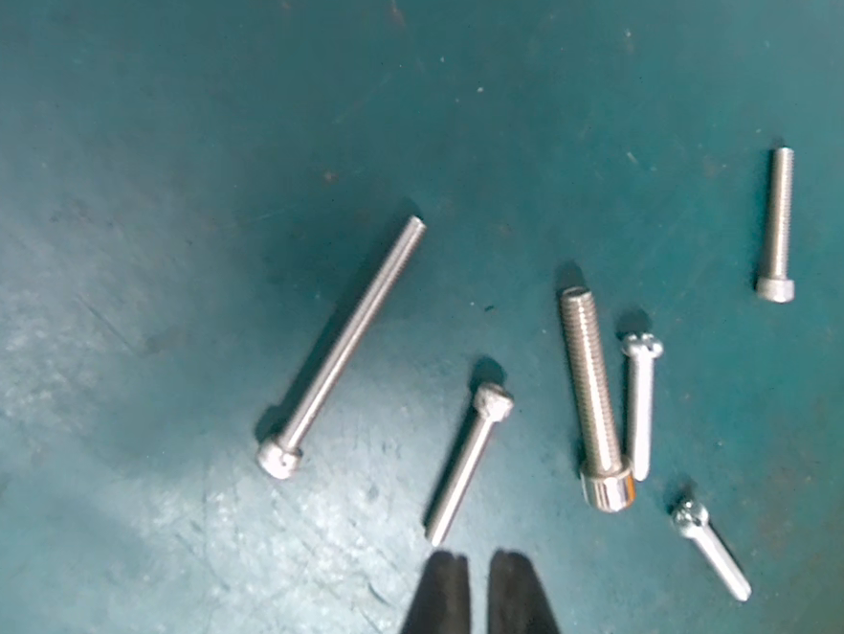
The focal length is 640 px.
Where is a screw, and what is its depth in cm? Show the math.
Position in the image: (610, 487)
Endpoints: (566, 289), (615, 512)
Size in the image = sqrt((615 - 566)^2 + (512 - 289)^2) = 228 px
Real size: about 4.9 cm
Distance from the camera = focal length * real size / size in the image = 640 * 4.9 / 228 = 13.8 cm
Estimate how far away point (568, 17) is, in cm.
13.7
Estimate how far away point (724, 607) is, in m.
0.170
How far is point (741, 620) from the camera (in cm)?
17.2
